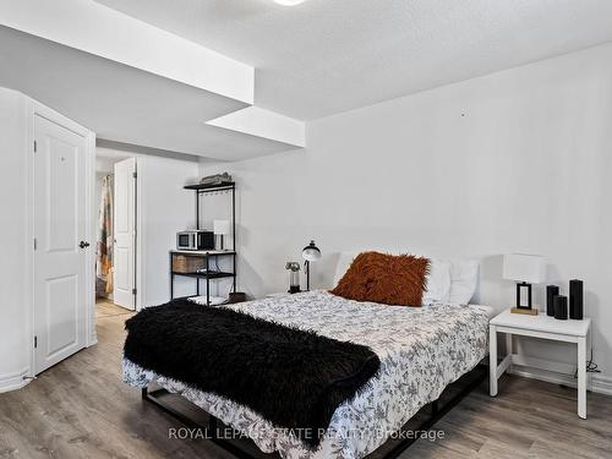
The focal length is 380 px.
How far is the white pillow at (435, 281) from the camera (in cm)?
310.9
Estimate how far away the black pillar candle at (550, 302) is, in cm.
270.5
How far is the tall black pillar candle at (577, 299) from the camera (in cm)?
256.6
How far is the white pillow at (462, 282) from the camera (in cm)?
310.7
